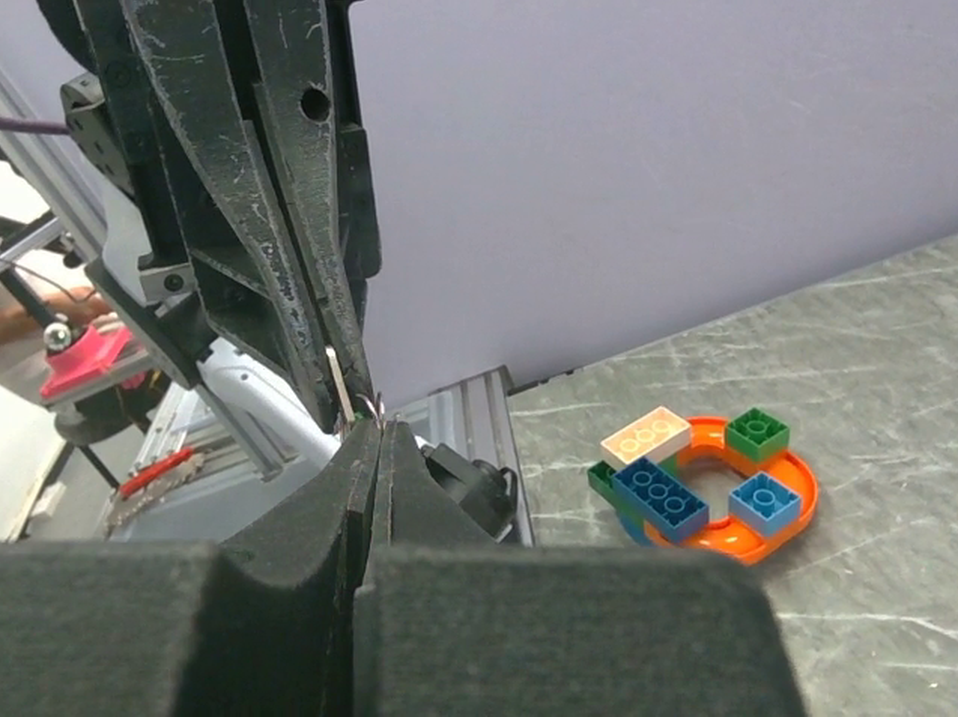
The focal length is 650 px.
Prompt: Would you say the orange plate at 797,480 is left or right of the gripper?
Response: Going by the photo, right.

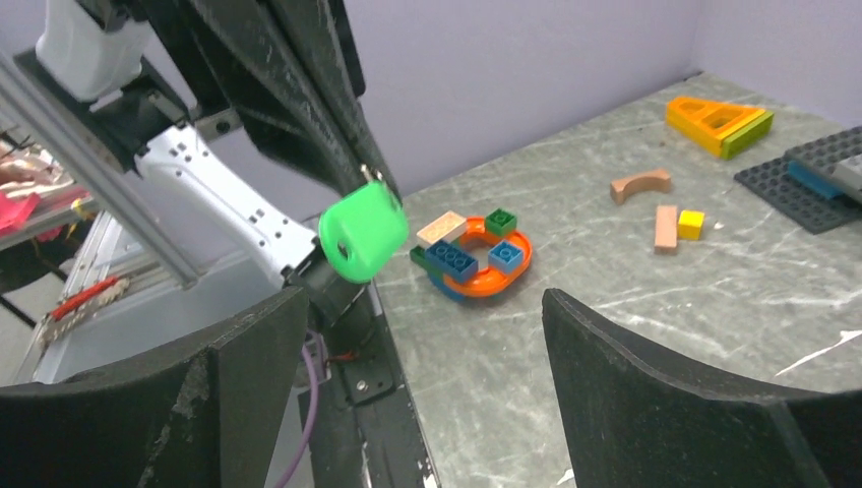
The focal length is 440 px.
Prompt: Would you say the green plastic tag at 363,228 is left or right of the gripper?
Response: Going by the photo, left.

